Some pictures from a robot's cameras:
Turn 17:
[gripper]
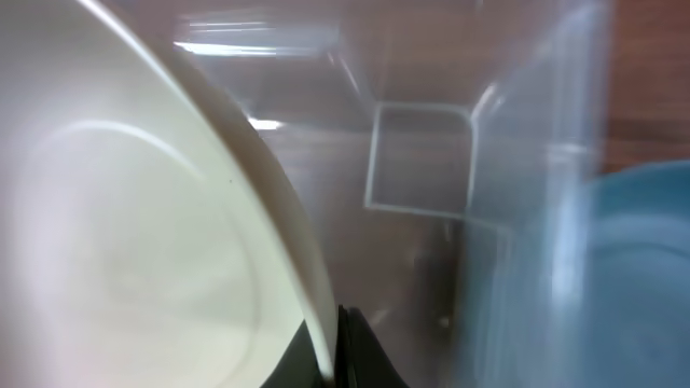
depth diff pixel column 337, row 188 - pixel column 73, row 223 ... 13.4 cm
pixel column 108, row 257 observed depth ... 12.4 cm
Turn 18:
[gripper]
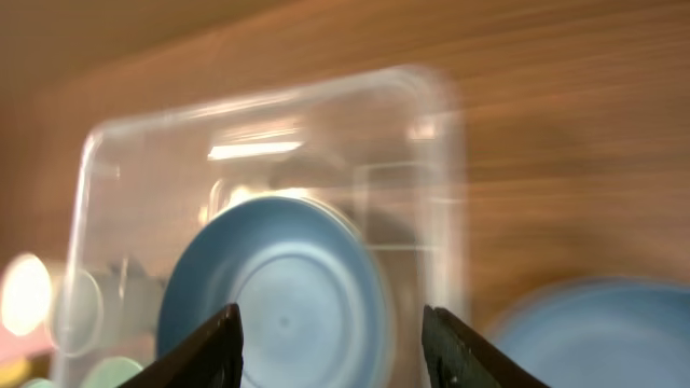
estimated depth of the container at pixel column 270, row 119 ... 38.0 cm
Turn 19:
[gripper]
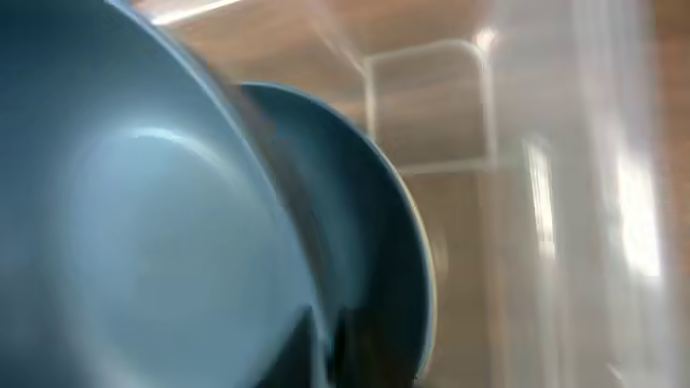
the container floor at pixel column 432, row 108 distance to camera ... 21.8 cm
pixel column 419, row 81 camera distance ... 22.2 cm
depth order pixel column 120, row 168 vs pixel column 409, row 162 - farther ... pixel column 409, row 162
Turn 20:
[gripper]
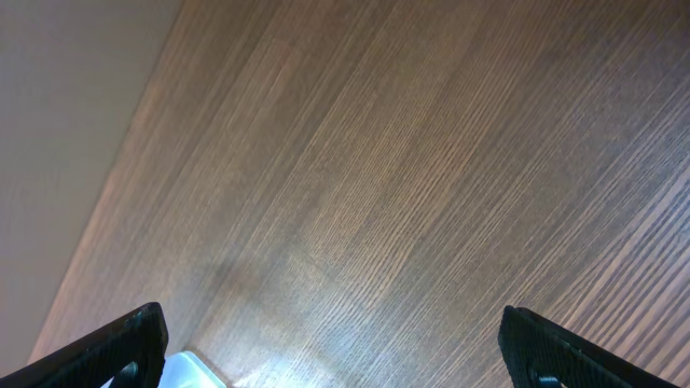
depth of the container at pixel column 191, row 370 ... 38.5 cm
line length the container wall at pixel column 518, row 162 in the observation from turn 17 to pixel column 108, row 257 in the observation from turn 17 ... 23.2 cm
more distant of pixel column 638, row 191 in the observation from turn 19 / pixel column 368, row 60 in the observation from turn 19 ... pixel column 368, row 60 in the observation from turn 19
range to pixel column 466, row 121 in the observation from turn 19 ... 21.1 cm
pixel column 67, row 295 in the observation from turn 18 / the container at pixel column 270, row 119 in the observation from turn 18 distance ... 27.0 cm
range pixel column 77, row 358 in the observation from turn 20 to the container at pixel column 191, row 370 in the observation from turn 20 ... 38.2 cm
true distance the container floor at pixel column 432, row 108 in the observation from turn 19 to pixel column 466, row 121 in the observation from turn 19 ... 2.2 cm
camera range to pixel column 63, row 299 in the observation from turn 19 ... 17.9 cm
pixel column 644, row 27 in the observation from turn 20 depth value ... 24.8 cm
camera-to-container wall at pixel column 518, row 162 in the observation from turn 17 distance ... 23.2 cm
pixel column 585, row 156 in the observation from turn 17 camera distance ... 22.3 cm
